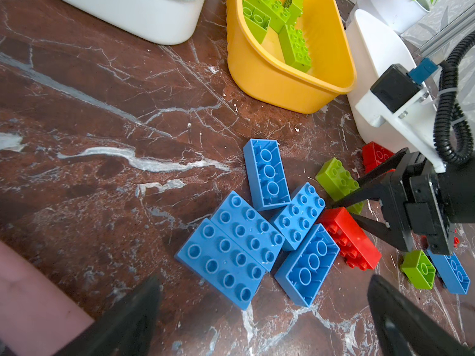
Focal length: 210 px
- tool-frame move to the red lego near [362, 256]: right 10.4cm, down 8.3cm, forward 9.2cm
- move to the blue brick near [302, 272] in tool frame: right 3.7cm, down 7.5cm, forward 6.7cm
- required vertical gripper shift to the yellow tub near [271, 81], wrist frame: up 6.6cm
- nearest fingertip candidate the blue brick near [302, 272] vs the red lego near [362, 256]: the blue brick
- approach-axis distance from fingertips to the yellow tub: 17.6cm
